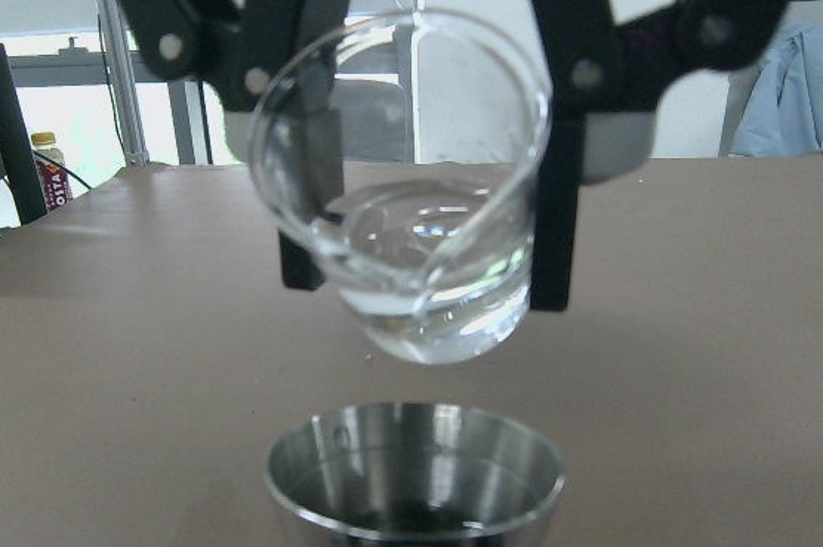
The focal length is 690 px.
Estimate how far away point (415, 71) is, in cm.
13.3
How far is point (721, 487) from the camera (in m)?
0.396
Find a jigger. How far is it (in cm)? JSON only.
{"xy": [416, 506], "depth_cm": 13.2}
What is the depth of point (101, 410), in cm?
50.5
